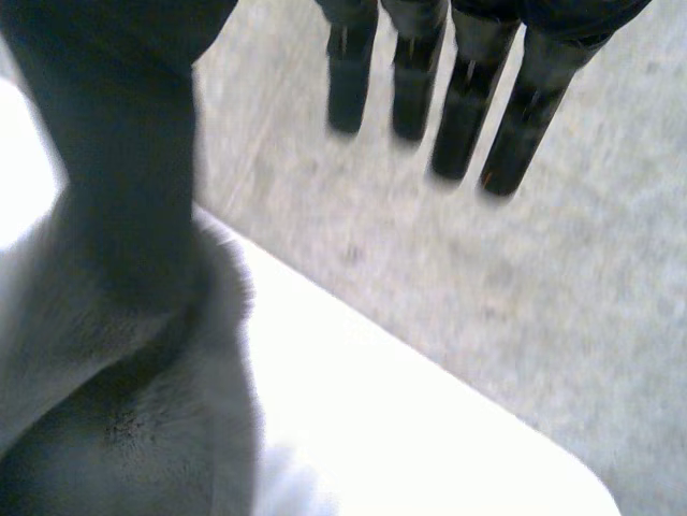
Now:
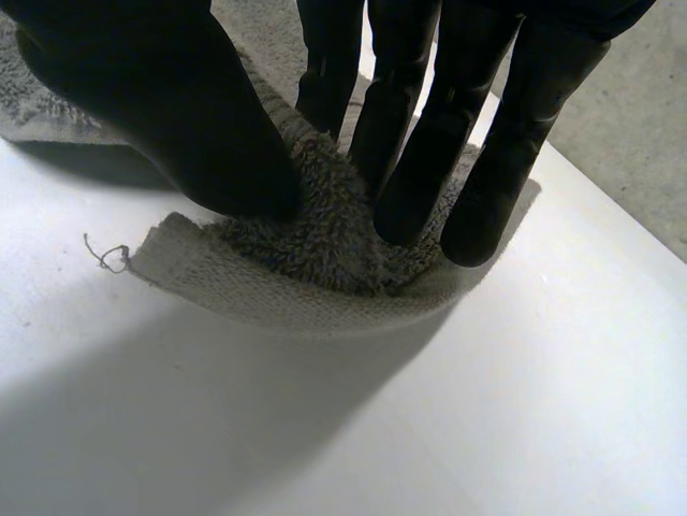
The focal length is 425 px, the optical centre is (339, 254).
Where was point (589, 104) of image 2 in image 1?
[397, 288]
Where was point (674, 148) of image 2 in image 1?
[473, 319]
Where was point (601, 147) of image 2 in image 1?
[417, 323]
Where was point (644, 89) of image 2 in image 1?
[436, 273]
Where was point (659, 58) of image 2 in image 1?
[438, 248]
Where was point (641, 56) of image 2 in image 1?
[425, 247]
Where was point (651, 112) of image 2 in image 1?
[446, 291]
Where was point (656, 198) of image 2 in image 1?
[473, 362]
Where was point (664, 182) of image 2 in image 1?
[475, 347]
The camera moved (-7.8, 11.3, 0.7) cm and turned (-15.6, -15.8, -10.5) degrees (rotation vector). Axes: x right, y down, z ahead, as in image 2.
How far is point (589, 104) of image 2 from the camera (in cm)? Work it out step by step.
Same point in image 1: (397, 288)
Lens distortion: small
With the camera's turn undone = (397, 288) rotated by (15.6, 15.8, 10.5) degrees = (529, 192)
Shift in y = 192 - 104 = 88 px
Pixels from centre = 192 - 254 = -62 px
Depth = (focal length * move down - pixels from centre * move ahead) / shift = (425 * 11.3 - (-62) * 0.7) / 88 = (4802.5 - (-43.4)) / 88 = 4845.9 / 88 = 55.1 cm
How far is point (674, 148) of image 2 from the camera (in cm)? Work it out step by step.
Same point in image 1: (473, 319)
Lens distortion: small
With the camera's turn undone = (473, 319) rotated by (15.6, 15.8, 10.5) degrees = (609, 241)
Shift in y = 241 - 148 = 93 px
Pixels from centre = 241 - 254 = -13 px
Depth = (focal length * move down - pixels from centre * move ahead) / shift = (425 * 11.3 - (-13) * 0.7) / 93 = (4802.5 - (-9.1)) / 93 = 4811.6 / 93 = 51.7 cm
